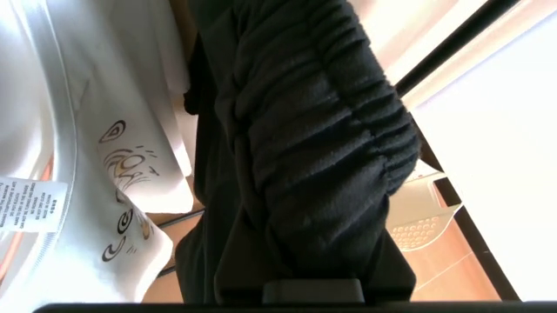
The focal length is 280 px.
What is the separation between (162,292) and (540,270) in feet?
4.947

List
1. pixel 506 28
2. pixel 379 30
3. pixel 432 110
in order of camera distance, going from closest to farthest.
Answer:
pixel 379 30
pixel 506 28
pixel 432 110

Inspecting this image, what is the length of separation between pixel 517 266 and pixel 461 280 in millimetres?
230

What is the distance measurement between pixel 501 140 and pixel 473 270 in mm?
652

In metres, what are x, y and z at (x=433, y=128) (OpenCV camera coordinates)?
(0.793, -0.141, 1.454)

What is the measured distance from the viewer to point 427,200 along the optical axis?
1136mm

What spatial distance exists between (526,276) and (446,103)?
0.834 m

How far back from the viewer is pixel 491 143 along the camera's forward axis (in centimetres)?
122.1

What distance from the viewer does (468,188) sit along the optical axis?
1358 millimetres

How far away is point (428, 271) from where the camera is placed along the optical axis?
4.304 feet

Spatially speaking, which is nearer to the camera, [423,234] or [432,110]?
[423,234]

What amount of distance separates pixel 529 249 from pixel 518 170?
345mm

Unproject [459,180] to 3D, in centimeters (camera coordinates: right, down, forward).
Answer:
(88.6, 12.2, 139.4)

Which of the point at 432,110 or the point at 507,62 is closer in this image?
the point at 507,62

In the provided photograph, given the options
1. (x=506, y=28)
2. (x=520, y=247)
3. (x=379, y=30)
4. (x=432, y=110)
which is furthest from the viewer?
(x=432, y=110)

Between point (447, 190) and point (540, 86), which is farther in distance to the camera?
point (447, 190)

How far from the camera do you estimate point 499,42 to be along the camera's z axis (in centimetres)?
105.4

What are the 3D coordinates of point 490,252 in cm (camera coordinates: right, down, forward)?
(99.8, 46.0, 133.6)

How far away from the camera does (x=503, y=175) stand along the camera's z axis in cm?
120.9

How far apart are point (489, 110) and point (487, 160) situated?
0.219 meters

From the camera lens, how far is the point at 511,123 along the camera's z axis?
113.6 centimetres

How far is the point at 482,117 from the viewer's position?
4.037 ft

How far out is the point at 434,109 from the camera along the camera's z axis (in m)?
1.424
